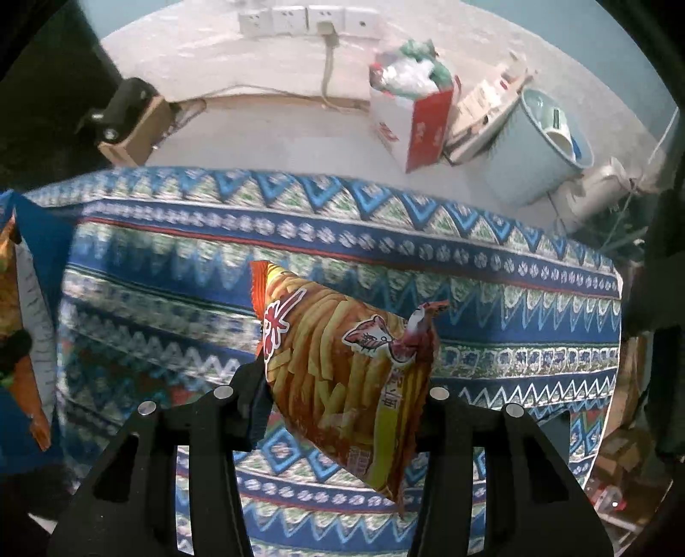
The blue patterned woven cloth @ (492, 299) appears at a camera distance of 17.8cm.
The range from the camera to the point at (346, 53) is 48.5cm.
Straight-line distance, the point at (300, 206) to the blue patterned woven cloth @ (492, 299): 16.3cm.
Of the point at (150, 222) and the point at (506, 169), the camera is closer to the point at (150, 222).
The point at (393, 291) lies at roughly 18.3cm from the camera.
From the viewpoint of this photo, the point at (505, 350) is 17.9cm away.
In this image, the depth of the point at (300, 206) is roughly 18.2cm.
